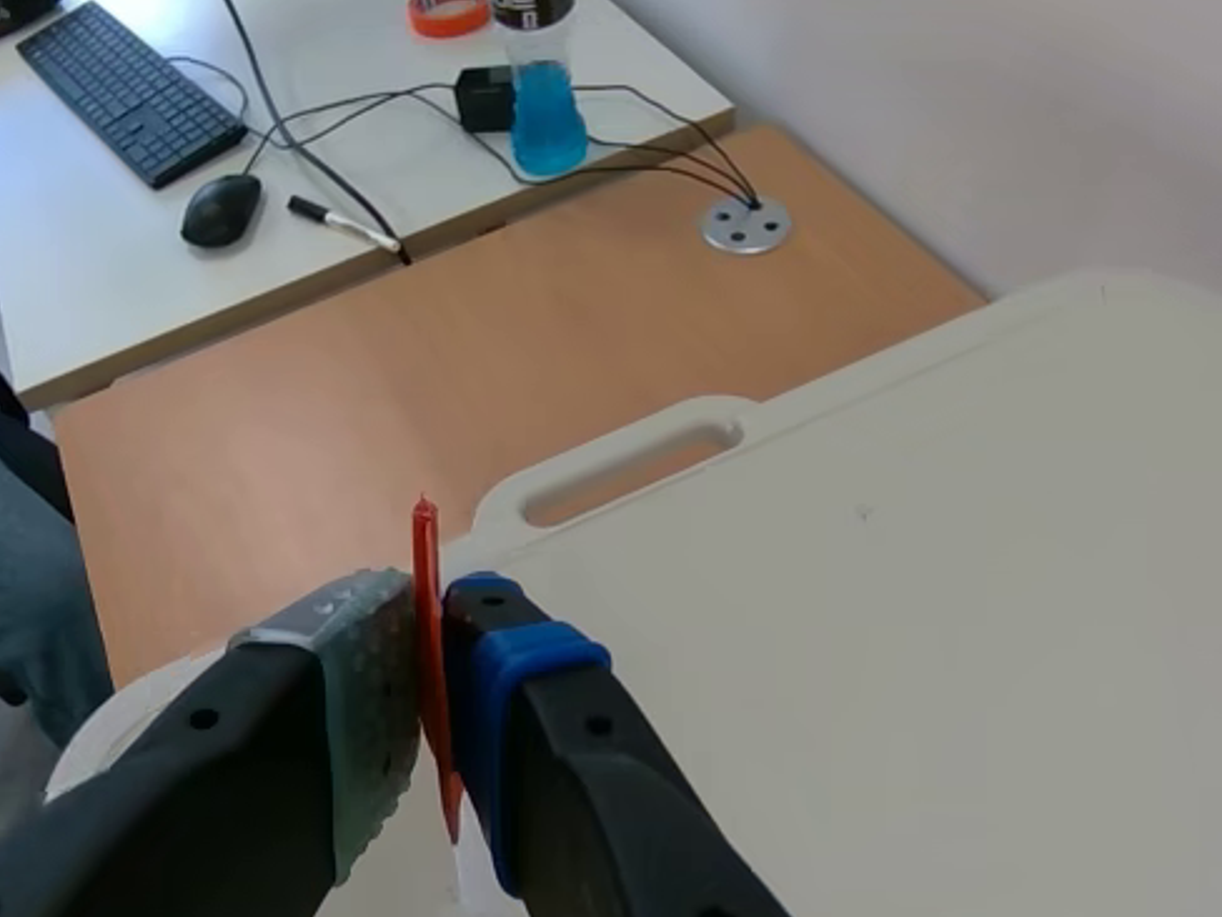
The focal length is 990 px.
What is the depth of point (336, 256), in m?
0.87
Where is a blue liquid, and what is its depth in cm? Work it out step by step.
Pixel: (547, 134)
Edges: (514, 124), (578, 113)
Size in pixels = √((578 − 514)² + (124 − 113)²) = 65 px
Real size ≈ 5.9 cm
Distance = focal length × real size ÷ size in pixels = 990 × 5.9 ÷ 65 = 89.9 cm
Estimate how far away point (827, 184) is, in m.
0.86
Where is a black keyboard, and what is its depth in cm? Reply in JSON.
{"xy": [164, 126], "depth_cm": 101.9}
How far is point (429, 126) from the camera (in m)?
0.97
